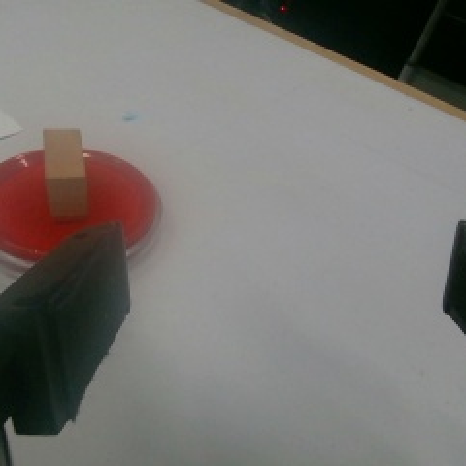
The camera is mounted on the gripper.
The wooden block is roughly 1.4 cm across.
